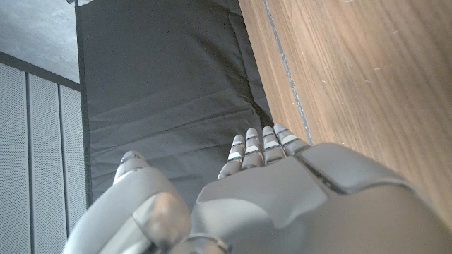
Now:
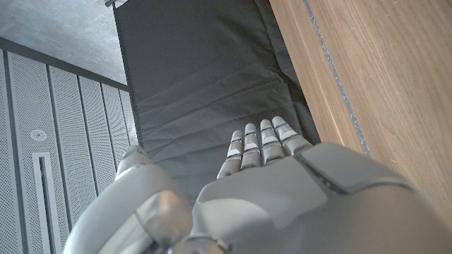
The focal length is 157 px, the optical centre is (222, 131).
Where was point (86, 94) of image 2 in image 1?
[34, 95]
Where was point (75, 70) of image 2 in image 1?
[24, 66]
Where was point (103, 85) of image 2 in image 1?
[61, 86]
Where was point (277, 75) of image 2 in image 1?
[249, 105]
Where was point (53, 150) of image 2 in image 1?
out of view
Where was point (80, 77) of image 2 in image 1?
[31, 75]
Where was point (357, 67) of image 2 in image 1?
[328, 126]
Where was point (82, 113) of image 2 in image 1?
[27, 119]
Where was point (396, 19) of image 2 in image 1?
[376, 89]
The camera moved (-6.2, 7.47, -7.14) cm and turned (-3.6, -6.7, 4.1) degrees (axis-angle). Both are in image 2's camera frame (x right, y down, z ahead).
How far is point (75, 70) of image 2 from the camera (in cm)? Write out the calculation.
In image 1: (24, 66)
Lens distortion: small, but non-square pixels can throw off triangulation
Depth ≈ 134.4 cm
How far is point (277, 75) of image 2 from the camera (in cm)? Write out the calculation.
In image 1: (249, 105)
Lens distortion: small, but non-square pixels can throw off triangulation
Depth ≈ 65.6 cm
